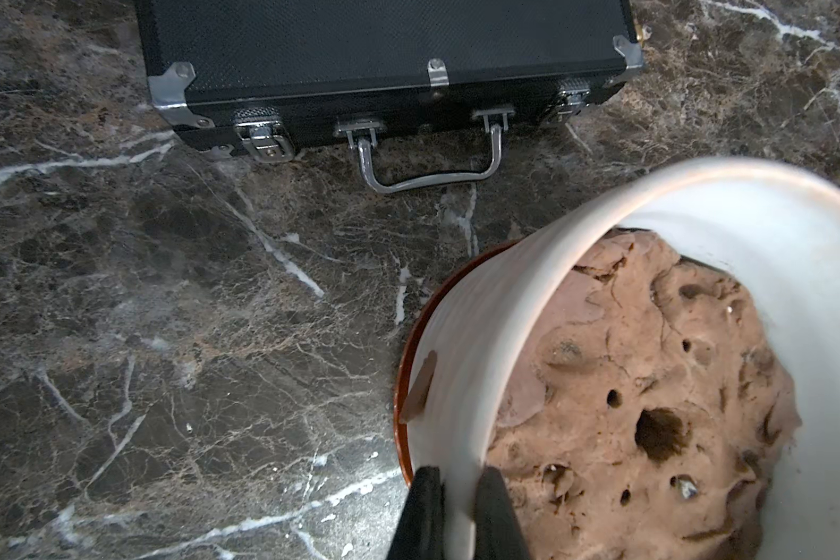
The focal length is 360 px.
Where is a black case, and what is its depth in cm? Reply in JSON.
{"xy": [313, 58], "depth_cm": 19.9}
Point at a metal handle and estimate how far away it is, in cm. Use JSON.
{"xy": [465, 176], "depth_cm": 26.7}
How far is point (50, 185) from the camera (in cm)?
21.8
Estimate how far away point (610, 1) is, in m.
0.247
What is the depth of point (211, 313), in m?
0.231
